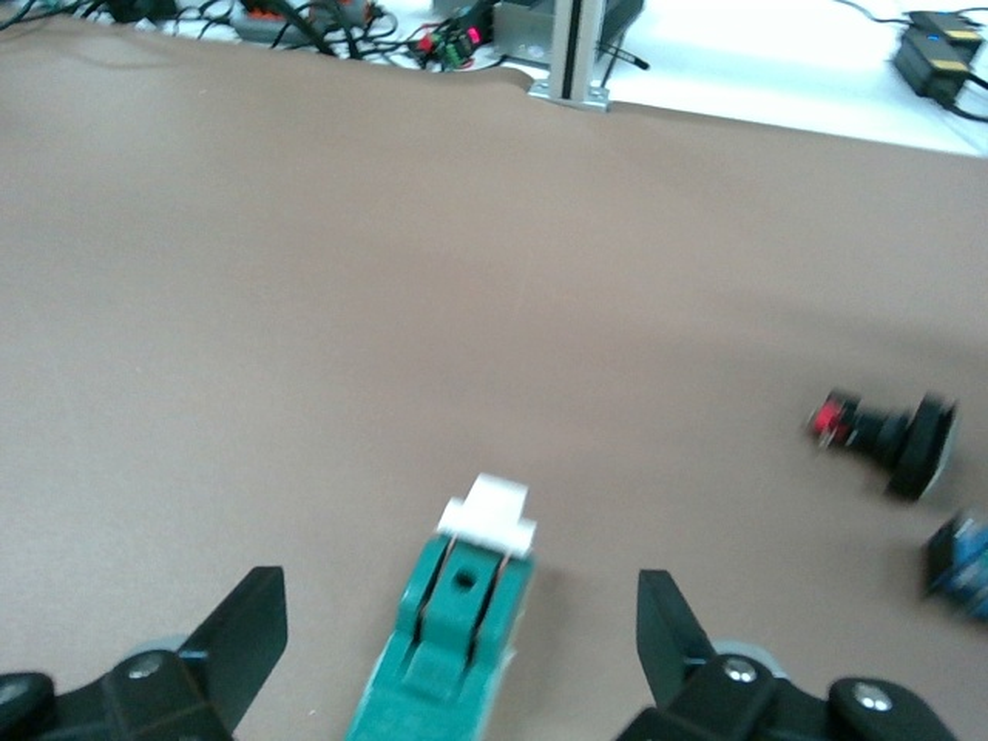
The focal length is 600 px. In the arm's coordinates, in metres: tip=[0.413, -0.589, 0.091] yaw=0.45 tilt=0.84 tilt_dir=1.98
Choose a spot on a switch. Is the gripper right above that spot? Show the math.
Switch: at (456, 618)
Spot straight below the gripper: (464, 680)
Gap right in the image ≈ -0.004 m
Gap up in the image ≈ 0.017 m
Image right, in the arm's axes = (cos(yaw), sin(yaw)) = (cos(0.45), sin(0.45)) = (0.900, 0.435)
Image up, in the arm's axes = (-sin(yaw), cos(yaw)) = (-0.435, 0.900)
Move = gap right · image right + gap up · image up = -0.004 · (0.900, 0.435) + 0.017 · (-0.435, 0.900) = (-0.011, 0.014) m
Goal = tip + move = (0.413, -0.589) + (-0.011, 0.014) = (0.402, -0.575) m
Distance to move = √((-0.011)² + 0.014²) = 0.018 m
Lined up (within 0.02 m)? 0.018 < 0.02, so yes
